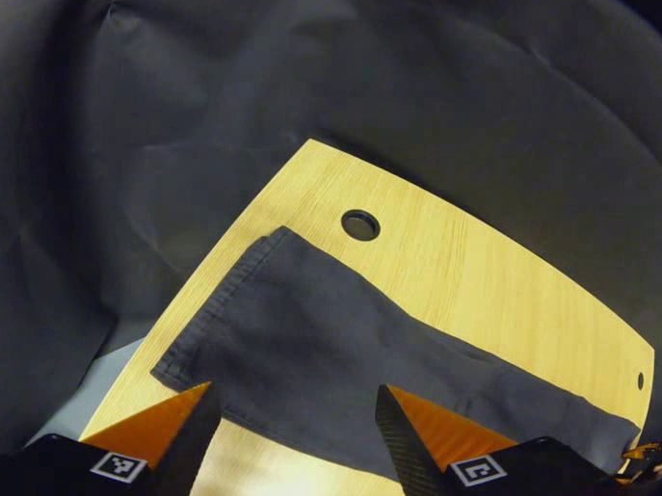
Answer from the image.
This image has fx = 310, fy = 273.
Depth reading at the point at <501, 188>? -> 44 cm
Depth reading at the point at <388, 88>? -> 38 cm
Is the point at <510, 372> or is the point at <177, 435> the farther one from the camera? -> The point at <510, 372>
How far into the scene is the point at <365, 330>, counting from the camera? -> 31 cm
Say the depth of the point at <435, 420>. -> 10 cm
